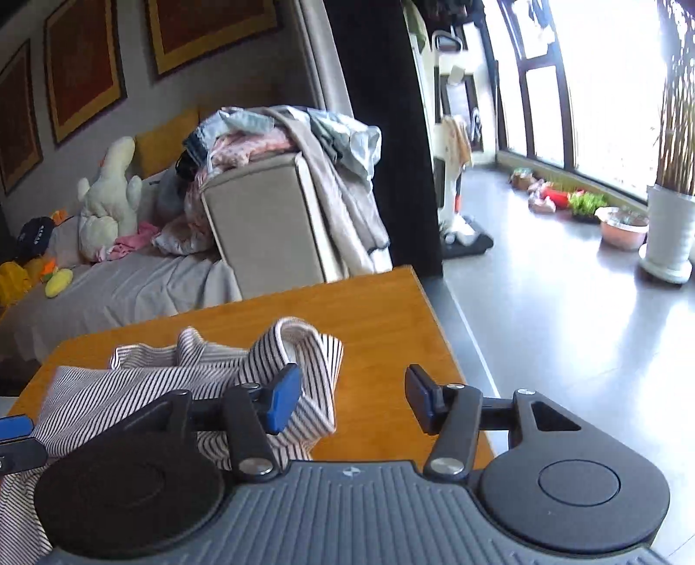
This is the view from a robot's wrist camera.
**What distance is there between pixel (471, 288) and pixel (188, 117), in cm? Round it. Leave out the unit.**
148

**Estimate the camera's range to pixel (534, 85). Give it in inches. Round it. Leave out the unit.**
84

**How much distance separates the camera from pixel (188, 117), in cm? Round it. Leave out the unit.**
120

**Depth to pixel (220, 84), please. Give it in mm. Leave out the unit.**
1195

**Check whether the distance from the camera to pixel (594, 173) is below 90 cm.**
No.

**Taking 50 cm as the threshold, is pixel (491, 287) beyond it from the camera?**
Yes.

